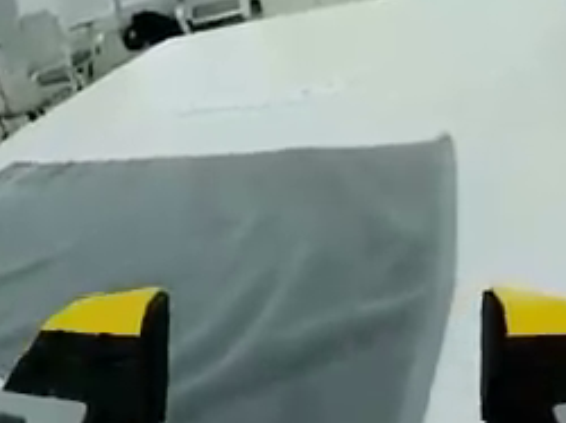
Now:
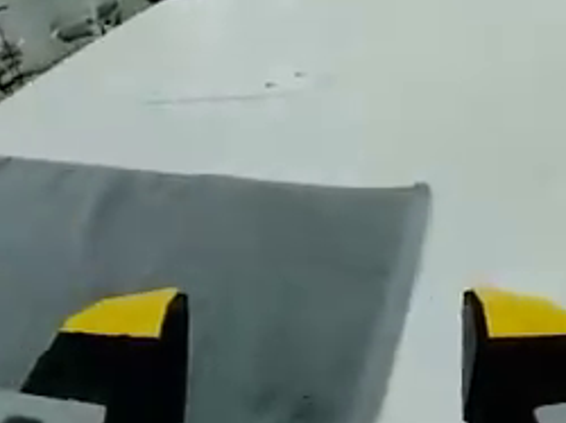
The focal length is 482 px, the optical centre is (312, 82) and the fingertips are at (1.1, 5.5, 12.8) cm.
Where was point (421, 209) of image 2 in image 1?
[450, 152]
